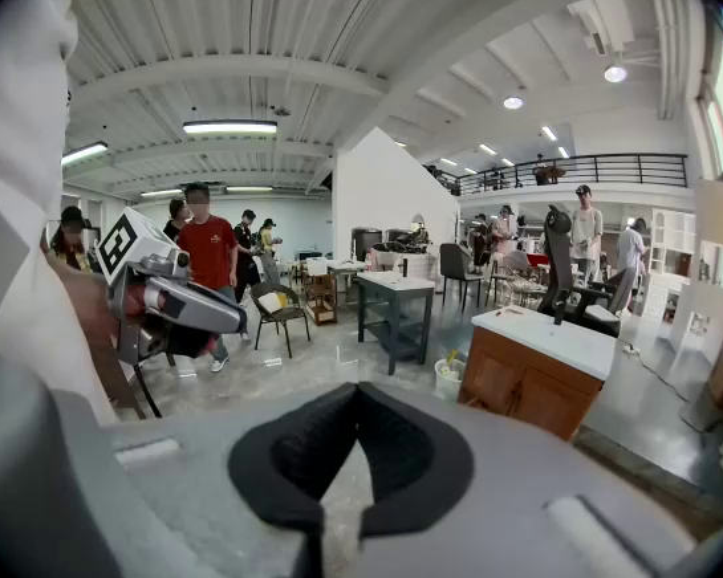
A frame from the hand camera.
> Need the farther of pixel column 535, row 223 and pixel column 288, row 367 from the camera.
pixel column 535, row 223
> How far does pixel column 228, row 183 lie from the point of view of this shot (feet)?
about 14.6 feet
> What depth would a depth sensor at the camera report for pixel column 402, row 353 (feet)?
about 5.6 feet
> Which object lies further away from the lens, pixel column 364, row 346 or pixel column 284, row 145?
pixel column 284, row 145
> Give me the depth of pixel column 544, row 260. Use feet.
about 7.8 feet
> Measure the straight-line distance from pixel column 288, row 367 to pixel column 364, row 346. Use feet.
about 2.7 feet
